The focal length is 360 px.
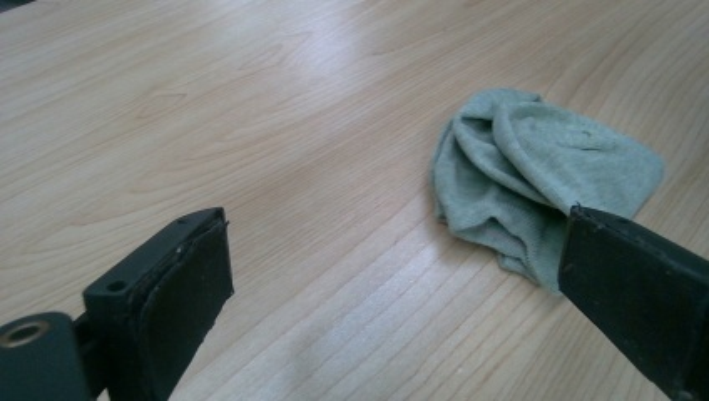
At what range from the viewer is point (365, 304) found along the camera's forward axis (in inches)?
6.14

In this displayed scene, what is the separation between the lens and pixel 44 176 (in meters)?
0.197

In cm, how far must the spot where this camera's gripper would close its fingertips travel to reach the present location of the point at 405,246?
6.0

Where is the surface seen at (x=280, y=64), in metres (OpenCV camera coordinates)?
(-0.050, -0.092, 0.243)

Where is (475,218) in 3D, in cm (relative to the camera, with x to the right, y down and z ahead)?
(5.2, 0.7, 15.5)

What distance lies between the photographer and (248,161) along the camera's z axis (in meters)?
0.199

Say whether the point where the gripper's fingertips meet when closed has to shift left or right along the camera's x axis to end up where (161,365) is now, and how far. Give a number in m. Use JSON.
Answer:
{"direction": "left", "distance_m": 0.045}

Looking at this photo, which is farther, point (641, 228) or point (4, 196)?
point (4, 196)

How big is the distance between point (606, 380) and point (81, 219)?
24.6 centimetres

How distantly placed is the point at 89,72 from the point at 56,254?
0.456 ft

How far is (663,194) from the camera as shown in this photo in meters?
0.181

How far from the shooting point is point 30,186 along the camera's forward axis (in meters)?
0.194

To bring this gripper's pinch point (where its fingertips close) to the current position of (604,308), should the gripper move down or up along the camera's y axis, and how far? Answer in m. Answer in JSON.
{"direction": "down", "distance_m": 0.017}

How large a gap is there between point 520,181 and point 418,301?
2.63 inches

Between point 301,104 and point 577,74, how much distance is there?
176 mm

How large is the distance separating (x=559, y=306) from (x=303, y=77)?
0.629 ft

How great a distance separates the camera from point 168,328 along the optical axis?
0.067 m

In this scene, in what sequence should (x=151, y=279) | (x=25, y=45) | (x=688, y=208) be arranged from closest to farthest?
(x=151, y=279)
(x=688, y=208)
(x=25, y=45)

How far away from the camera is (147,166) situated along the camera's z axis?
199mm

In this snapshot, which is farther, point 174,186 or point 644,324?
point 174,186

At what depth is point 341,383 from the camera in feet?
0.459

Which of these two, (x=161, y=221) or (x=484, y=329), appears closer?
(x=484, y=329)

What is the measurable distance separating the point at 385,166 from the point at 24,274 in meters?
0.180

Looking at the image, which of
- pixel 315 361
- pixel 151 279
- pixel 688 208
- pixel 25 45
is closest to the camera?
pixel 151 279

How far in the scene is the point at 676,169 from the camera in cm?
18.8

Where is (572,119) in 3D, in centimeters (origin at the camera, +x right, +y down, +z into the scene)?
(10.8, -4.1, 17.9)

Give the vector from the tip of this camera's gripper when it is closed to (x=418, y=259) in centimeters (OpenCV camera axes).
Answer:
(2.0, 2.0, 5.3)
